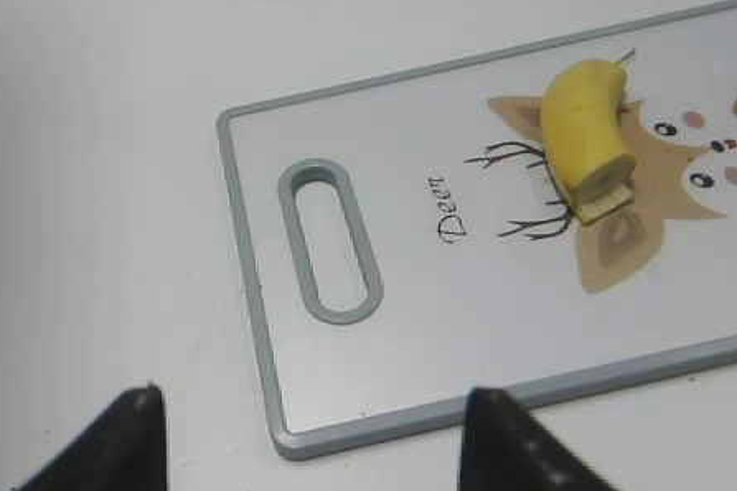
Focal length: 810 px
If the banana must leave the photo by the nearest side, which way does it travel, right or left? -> right
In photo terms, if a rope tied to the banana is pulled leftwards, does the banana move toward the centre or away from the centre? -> toward the centre
